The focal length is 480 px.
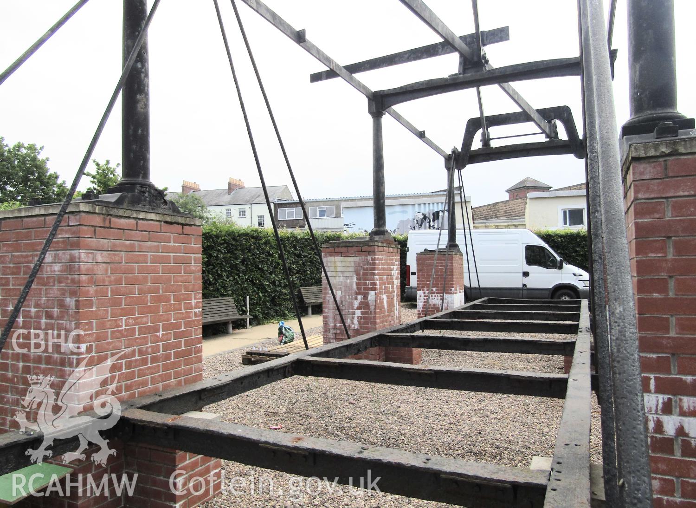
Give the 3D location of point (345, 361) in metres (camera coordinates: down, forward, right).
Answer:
(0.77, 3.41, -0.01)

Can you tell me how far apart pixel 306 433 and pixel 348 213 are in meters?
27.5

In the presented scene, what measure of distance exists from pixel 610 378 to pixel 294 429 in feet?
11.3

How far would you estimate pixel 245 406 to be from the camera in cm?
509

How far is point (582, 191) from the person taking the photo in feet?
75.9

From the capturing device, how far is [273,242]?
12.7m

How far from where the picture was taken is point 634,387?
0.87 metres

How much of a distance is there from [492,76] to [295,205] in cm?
3752

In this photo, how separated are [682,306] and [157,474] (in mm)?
2616

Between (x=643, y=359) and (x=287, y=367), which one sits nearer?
(x=643, y=359)

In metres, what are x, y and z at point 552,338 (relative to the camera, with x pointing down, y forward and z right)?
(1.62, 9.19, 3.95)

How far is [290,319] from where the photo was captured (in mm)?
13266

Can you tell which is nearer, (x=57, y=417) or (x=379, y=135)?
(x=57, y=417)

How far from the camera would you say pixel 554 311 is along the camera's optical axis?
6.88 meters

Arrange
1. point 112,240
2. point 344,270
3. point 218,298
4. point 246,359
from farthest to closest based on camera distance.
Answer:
point 218,298 > point 246,359 > point 344,270 > point 112,240

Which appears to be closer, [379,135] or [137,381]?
[137,381]

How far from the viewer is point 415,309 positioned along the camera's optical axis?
15.2 meters

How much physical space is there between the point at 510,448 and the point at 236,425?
2.51 metres

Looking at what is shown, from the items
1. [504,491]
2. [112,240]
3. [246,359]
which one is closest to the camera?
[504,491]

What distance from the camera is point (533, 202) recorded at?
77.6 feet

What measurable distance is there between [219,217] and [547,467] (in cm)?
3671

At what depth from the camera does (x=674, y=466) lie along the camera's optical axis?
5.37 ft

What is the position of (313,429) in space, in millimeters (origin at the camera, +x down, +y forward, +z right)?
(1577, 4281, -310)
